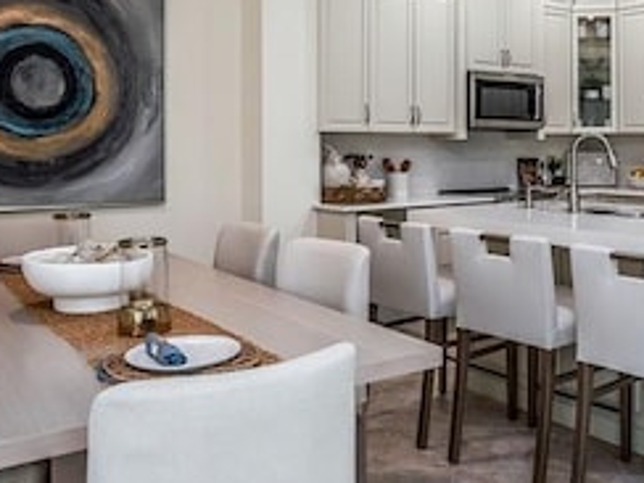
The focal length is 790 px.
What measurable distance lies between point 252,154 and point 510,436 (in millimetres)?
2108

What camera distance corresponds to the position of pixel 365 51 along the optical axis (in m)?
4.72

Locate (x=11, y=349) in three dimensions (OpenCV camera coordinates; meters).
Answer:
(-0.68, 0.23, 1.93)

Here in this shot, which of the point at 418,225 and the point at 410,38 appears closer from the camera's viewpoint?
the point at 418,225

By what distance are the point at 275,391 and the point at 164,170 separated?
3.25 metres

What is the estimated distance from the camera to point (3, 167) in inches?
152

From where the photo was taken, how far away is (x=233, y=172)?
457 cm

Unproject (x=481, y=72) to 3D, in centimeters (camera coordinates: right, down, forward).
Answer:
(108, -114, 513)

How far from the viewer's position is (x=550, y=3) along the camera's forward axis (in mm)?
5470

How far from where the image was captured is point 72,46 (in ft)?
13.0

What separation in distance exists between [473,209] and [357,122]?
135cm

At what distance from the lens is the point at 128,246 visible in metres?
2.40

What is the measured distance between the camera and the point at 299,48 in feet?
14.6

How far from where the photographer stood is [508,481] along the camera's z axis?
9.25 feet

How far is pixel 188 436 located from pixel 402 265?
216 cm

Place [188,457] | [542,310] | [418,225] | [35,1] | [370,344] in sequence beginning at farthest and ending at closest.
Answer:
[35,1]
[418,225]
[542,310]
[370,344]
[188,457]

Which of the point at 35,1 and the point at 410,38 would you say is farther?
the point at 410,38

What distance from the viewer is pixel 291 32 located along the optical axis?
4415 mm

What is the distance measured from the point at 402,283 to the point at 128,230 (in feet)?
5.46

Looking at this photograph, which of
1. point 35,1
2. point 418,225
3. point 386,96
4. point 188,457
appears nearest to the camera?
point 188,457

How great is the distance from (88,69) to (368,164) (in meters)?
1.92

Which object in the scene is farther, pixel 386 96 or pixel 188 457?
pixel 386 96

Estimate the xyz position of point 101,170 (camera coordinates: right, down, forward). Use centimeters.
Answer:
(-107, -37, 411)
